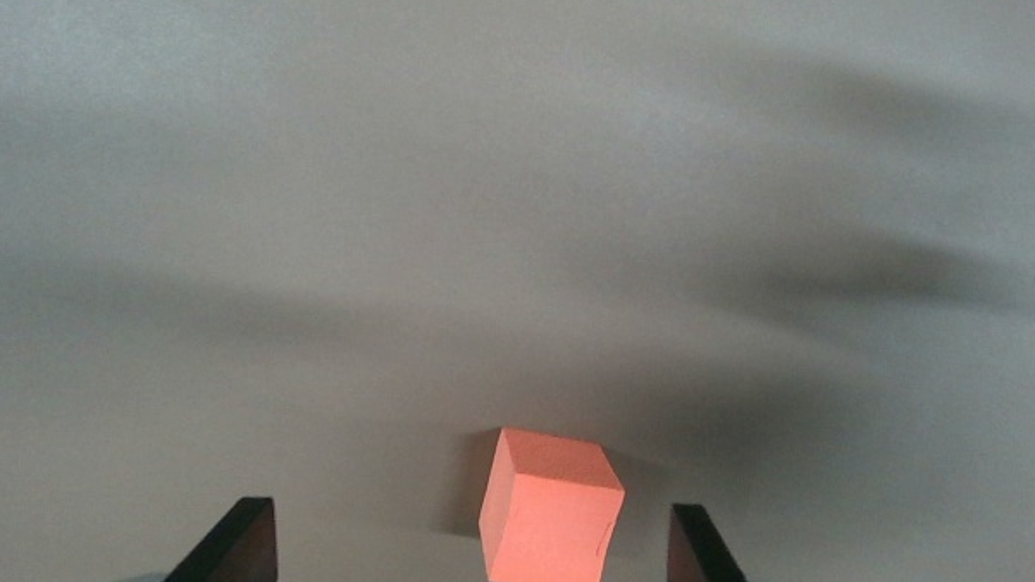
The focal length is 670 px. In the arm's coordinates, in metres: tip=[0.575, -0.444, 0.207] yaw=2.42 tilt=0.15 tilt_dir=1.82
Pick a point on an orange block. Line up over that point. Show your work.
Orange block: pixel (550, 510)
Where the gripper would land: (450, 336)
Error right in the image ≈ 0.046 m
Error up in the image ≈ -0.079 m
Image right, in the arm's axes = (cos(yaw), sin(yaw)) = (cos(2.42), sin(2.42)) = (-0.751, 0.661)
Image up, in the arm's axes = (-sin(yaw), cos(yaw)) = (-0.661, -0.751)
Move = error right · image right + error up · image up = 0.046 · (-0.751, 0.661) + (-0.079) · (-0.661, -0.751) = (0.018, 0.090) m
Target = tip + move = (0.575, -0.444) + (0.018, 0.090) = (0.593, -0.354) m
Length of the move = √(0.018² + 0.090²) = 0.092 m
Lined up already (within 0.02 m)? 0.092 ≥ 0.02, so no
